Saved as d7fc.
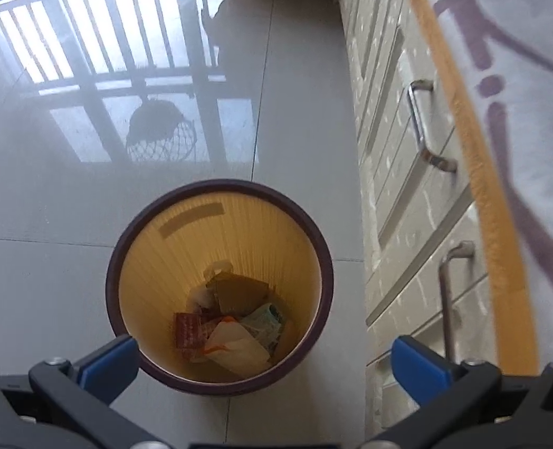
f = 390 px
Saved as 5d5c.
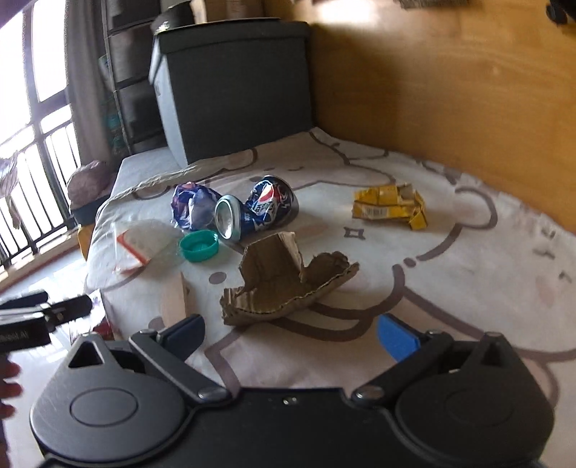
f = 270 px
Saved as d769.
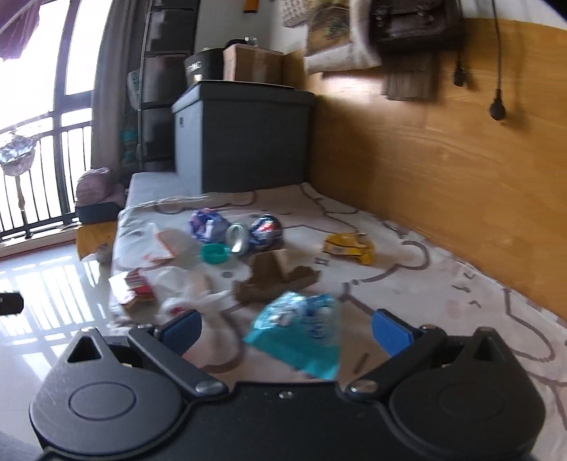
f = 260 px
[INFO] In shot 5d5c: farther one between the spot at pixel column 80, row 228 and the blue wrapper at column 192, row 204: the spot at pixel column 80, row 228
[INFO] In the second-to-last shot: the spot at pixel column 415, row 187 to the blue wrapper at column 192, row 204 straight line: 34.5 centimetres
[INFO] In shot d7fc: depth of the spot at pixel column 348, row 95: 91.0 centimetres
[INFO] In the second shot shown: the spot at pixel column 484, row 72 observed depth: 26.2 centimetres
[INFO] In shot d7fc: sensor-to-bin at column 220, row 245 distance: 57.2 centimetres
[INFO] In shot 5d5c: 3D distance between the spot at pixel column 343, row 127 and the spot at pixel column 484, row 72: 37.8 centimetres
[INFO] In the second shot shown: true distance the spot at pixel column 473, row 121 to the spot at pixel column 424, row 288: 31.0 centimetres
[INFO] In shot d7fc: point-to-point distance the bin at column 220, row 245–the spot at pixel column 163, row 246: 9.7 centimetres
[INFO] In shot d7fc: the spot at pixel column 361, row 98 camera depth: 70.3 centimetres
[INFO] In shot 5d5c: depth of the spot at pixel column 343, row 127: 59.9 centimetres
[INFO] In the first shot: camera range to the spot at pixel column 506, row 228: 14.6 centimetres
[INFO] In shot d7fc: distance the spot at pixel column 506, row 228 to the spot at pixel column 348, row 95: 83.0 centimetres
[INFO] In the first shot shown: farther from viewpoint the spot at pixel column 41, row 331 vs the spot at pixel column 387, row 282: the spot at pixel column 41, row 331
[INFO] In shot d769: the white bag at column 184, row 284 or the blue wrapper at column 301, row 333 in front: the blue wrapper
